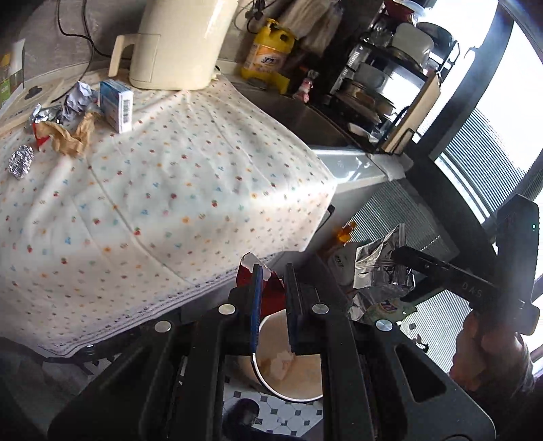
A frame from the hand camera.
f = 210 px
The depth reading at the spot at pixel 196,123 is 31.2cm.
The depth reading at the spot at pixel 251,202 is 24.8cm.
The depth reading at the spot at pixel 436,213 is 61.9cm.
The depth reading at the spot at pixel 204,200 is 21.8cm.
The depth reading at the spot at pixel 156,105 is 29.9cm.
